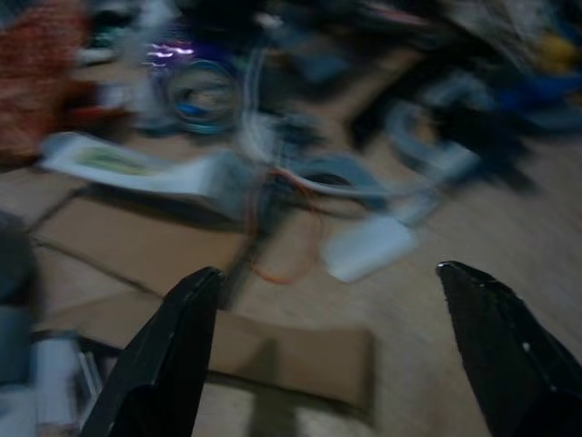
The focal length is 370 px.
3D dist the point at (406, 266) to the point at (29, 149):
258 millimeters
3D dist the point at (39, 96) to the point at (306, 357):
259 millimeters
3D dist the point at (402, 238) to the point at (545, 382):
120 millimeters
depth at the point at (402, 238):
184 millimeters
